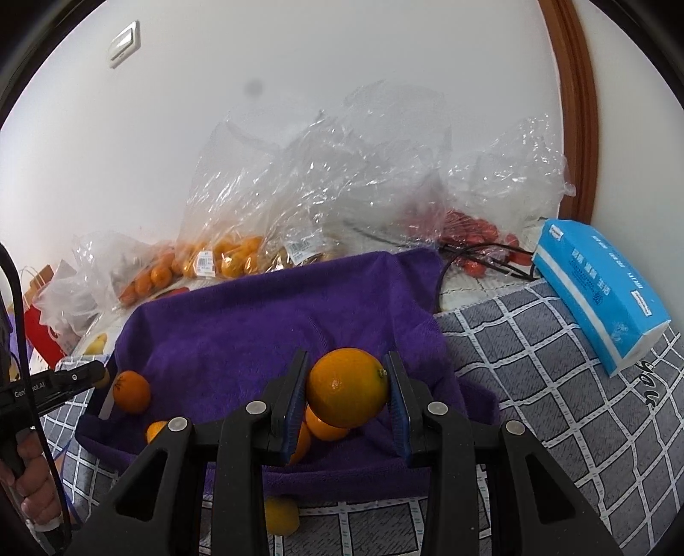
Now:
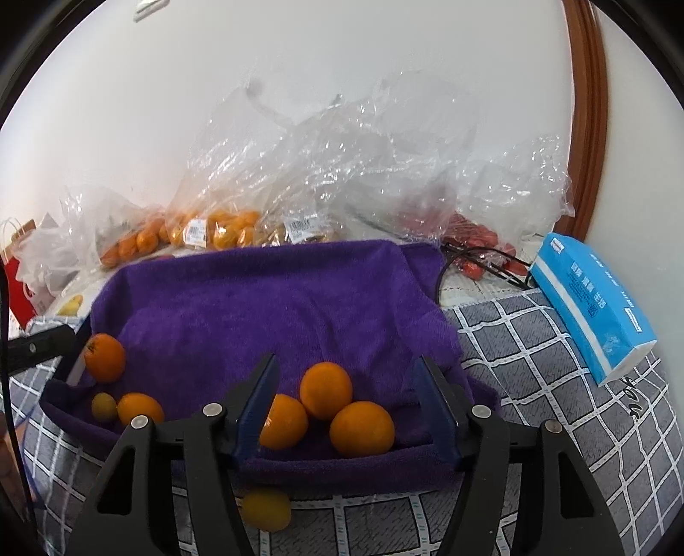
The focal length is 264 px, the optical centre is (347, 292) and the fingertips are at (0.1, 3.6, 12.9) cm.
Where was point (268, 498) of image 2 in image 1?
[278, 507]
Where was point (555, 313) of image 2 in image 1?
[562, 303]
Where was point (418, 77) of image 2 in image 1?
[381, 88]
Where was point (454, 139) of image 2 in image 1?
[432, 142]
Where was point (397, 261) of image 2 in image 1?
[393, 272]
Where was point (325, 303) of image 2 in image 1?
[328, 321]
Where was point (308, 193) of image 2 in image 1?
[302, 215]
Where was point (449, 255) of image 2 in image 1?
[449, 256]
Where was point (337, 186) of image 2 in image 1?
[328, 205]
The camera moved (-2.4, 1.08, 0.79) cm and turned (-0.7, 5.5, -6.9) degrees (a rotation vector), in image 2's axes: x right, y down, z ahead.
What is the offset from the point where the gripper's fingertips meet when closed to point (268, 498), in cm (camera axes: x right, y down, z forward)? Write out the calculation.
In image 1: (278, 507)
Lens distortion: too large to triangulate
Depth by eye ≈ 9.6 cm
Right of the camera ≈ -3.9 cm
Down from the camera ≈ 10.2 cm
Offset = (right, down, depth) − fingertips = (-3.9, 10.2, 9.6) − (0.1, 3.6, 12.9) = (-4.0, 6.6, -3.3) cm
Between the fingers? no
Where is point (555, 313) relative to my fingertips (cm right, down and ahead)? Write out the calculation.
In image 1: (562, 303)
Lens distortion: too large to triangulate
Depth by eye ≈ 19.7 cm
Right of the camera ≈ 20.3 cm
Down from the camera ≈ 2.1 cm
Offset = (right, down, depth) − fingertips = (20.3, 2.1, 19.7) − (0.1, 3.6, 12.9) = (20.2, -1.5, 6.8) cm
Between the fingers? no
